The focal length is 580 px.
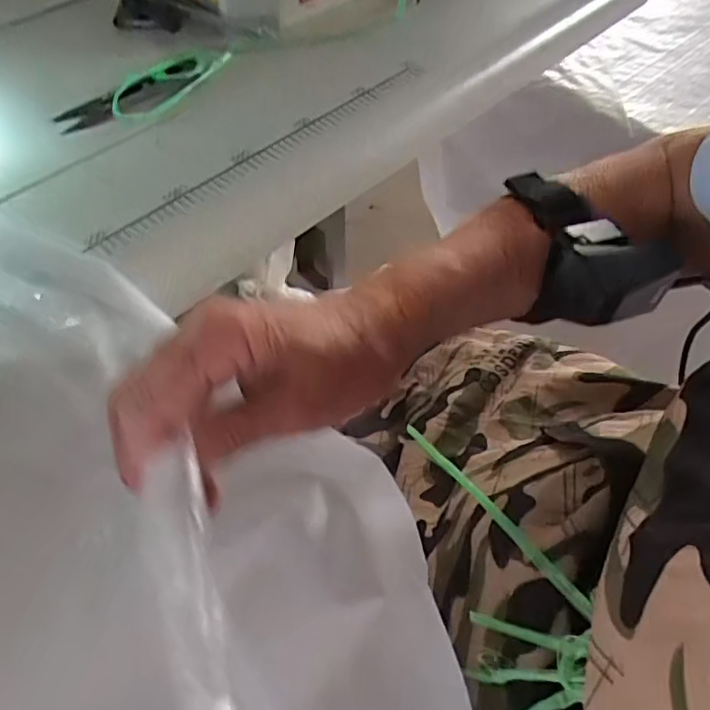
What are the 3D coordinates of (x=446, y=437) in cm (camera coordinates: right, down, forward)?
(6.7, 6.1, 42.2)

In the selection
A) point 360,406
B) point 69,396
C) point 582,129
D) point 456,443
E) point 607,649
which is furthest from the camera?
point 582,129

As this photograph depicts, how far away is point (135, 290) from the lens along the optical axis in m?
0.30

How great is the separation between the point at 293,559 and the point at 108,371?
142 millimetres

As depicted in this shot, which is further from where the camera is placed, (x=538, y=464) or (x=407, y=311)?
(x=538, y=464)

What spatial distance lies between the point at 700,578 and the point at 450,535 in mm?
166

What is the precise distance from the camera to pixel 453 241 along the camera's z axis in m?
0.28

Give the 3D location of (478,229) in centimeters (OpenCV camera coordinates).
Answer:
(6.1, -6.2, 28.4)

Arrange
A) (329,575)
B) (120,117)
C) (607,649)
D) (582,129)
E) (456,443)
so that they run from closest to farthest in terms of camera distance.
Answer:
(607,649)
(329,575)
(120,117)
(456,443)
(582,129)

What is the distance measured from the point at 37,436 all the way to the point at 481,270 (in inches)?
8.67

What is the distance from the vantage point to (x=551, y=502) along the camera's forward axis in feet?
0.92

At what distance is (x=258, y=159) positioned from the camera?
34.4 centimetres

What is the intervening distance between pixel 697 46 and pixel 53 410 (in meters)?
0.82

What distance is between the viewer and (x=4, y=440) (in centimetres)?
26.1

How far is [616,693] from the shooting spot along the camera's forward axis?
17.7 cm

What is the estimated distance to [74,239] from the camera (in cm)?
30.4

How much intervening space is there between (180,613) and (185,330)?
0.10 metres

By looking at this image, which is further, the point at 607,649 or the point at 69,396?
the point at 69,396

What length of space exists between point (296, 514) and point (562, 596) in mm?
150

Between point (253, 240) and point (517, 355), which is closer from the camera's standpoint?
point (253, 240)

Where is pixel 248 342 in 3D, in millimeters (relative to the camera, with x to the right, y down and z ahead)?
(-38, -4, 208)

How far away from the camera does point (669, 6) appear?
0.69 m

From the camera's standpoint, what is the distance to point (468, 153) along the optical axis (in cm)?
62.4
